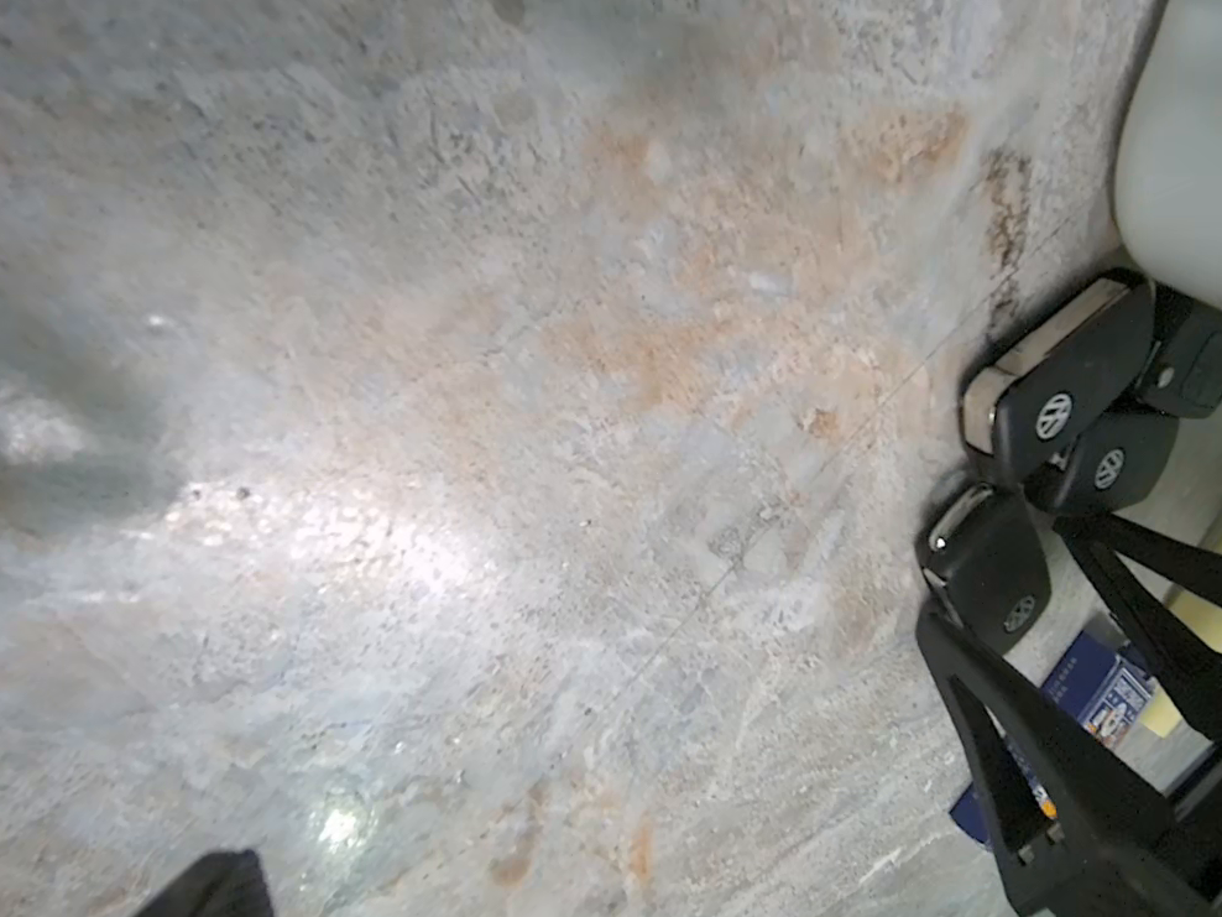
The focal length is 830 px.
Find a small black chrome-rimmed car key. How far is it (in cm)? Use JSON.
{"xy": [981, 550], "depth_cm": 23.4}
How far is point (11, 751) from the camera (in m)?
0.12
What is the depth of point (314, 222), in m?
0.11
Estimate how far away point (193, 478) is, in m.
0.12
